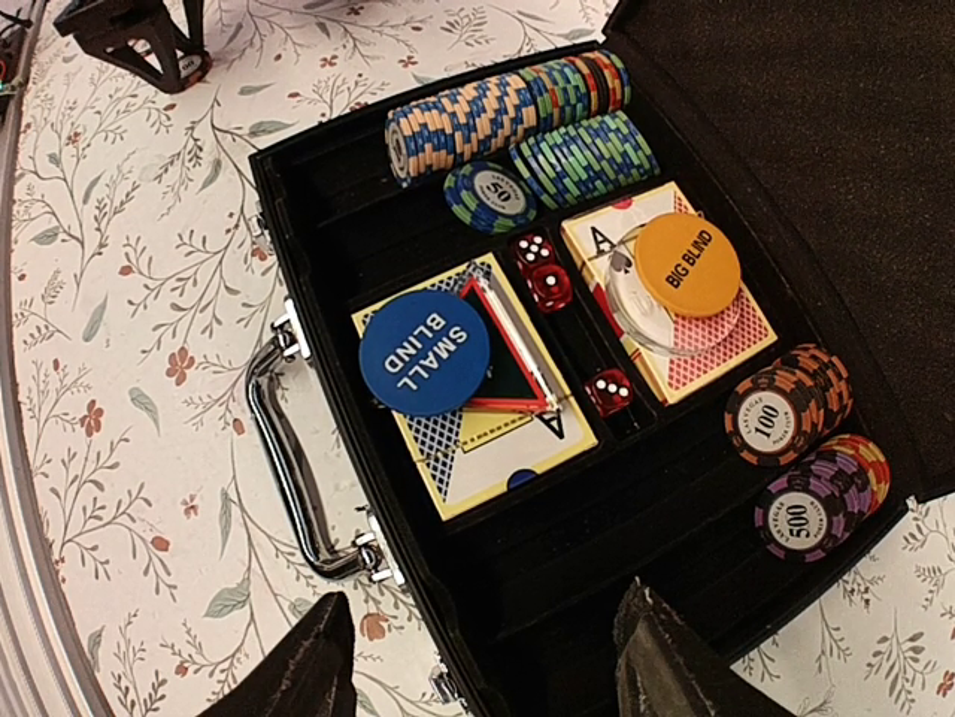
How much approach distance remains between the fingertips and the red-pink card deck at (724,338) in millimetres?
About 119 millimetres along the axis.
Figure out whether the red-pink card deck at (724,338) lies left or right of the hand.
Right, no doubt.
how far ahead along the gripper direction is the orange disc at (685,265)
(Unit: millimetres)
About 129 millimetres, forward only.
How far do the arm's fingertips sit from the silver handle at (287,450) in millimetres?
Looks like 139 millimetres.
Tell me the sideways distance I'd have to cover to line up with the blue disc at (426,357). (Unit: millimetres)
Around 20 millimetres left.
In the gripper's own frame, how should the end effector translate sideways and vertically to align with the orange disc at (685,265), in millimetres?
The gripper should go 83 millimetres right and 38 millimetres up.
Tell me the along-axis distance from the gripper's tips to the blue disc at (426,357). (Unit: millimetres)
About 102 millimetres.
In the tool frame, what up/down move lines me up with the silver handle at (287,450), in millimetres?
Move 36 millimetres down.
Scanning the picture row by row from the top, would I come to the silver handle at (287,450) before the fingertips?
Yes.
